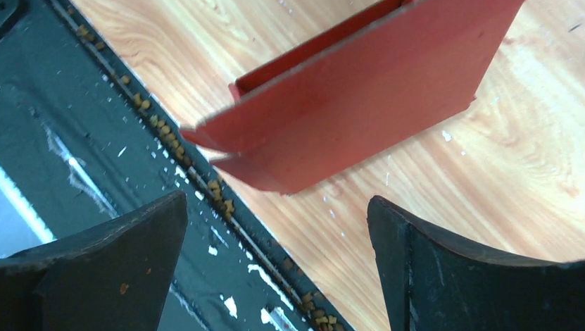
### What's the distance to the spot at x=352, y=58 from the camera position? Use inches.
about 4.1 in

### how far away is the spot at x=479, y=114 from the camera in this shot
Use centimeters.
about 20.2 cm

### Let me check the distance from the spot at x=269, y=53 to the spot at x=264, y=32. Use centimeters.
about 1.6 cm

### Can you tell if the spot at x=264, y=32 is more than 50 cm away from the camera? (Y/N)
N

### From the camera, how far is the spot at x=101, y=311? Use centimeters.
about 8.2 cm

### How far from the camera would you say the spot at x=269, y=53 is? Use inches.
about 8.5 in

